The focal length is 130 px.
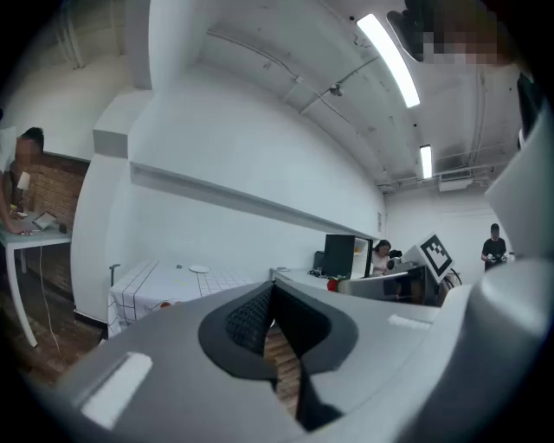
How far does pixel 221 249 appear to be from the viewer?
3.805ft

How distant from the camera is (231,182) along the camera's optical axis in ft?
3.63

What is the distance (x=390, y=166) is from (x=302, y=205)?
10.764ft

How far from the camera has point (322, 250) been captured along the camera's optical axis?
1.92 meters

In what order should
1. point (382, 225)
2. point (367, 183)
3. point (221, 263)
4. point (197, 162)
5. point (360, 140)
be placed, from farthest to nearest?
1. point (382, 225)
2. point (367, 183)
3. point (360, 140)
4. point (221, 263)
5. point (197, 162)

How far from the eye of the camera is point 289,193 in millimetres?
1456

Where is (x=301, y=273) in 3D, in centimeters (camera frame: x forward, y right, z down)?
(137.6, 28.3, 60.4)

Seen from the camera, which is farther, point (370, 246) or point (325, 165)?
point (325, 165)

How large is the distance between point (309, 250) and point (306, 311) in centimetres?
179.8

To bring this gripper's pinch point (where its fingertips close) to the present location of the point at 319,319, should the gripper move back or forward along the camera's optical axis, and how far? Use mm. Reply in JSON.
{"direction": "back", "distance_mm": 52}

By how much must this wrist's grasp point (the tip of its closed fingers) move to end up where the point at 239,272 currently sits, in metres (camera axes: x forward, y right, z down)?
(0.979, -0.335, 0.412)

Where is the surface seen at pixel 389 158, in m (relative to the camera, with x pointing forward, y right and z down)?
(2.476, 2.845, -1.532)

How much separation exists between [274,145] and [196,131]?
2.793ft

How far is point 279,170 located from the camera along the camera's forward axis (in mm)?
1406

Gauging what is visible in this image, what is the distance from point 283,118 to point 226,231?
5.376 ft

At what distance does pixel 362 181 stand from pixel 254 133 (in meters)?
2.78

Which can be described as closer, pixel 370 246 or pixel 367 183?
pixel 370 246

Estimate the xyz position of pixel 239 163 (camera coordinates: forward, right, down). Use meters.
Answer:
(1.157, -0.350, -0.539)

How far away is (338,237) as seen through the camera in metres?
1.26

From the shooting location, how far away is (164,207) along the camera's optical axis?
35.98 inches

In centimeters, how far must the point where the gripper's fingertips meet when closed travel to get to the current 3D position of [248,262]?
128.2

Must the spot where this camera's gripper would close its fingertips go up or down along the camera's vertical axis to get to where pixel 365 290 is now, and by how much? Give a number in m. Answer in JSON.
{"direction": "down", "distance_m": 0.040}

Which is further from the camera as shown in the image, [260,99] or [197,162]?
[260,99]

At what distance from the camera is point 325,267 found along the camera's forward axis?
51.27 inches

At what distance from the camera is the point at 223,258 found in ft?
3.83

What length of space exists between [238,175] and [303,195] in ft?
2.67

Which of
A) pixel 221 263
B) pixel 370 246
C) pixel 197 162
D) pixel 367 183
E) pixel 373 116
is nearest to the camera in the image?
pixel 197 162
